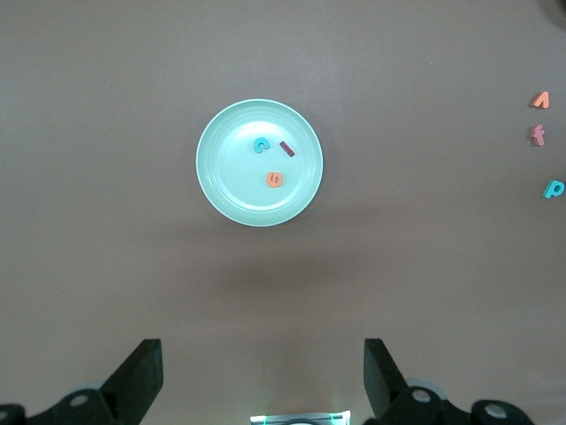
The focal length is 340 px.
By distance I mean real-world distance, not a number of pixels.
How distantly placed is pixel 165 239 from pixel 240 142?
208 mm

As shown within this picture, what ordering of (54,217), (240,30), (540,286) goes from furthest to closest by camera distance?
(540,286) > (54,217) > (240,30)

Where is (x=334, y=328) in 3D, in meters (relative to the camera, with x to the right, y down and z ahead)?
(0.089, 0.203, 0.623)

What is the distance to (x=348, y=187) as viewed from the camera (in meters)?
0.57

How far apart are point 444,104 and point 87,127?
1.869ft

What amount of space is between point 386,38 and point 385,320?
0.47 metres

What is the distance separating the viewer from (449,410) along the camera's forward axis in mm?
102

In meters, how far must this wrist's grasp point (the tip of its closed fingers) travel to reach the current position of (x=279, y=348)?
0.50

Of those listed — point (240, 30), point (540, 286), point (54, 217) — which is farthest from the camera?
point (540, 286)

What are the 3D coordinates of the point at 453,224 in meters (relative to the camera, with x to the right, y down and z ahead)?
(0.287, 0.014, 0.585)

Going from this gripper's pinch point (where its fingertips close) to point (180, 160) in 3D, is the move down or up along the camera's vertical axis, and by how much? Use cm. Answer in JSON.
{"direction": "up", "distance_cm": 15.2}

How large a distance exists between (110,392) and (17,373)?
0.72 m

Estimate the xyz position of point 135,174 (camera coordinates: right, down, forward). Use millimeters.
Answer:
(-245, -68, 557)

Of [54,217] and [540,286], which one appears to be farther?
[540,286]

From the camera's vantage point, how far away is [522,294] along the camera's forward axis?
2.021 feet

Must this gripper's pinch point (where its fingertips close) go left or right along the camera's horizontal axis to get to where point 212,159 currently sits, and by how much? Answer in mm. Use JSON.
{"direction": "left", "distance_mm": 105}

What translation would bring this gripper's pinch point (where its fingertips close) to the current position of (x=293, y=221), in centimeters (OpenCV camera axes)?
(2.3, -5.3, 41.5)

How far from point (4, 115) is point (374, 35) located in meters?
0.59

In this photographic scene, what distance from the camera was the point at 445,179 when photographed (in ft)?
1.86

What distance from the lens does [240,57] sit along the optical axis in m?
0.52

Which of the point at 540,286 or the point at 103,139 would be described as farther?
the point at 540,286

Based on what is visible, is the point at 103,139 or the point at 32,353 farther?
the point at 32,353

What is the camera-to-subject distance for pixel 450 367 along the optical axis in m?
0.65

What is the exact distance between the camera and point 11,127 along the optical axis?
538 mm

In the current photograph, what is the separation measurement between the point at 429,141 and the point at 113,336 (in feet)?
2.12

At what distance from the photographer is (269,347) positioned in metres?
0.63

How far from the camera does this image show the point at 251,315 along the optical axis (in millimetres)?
615
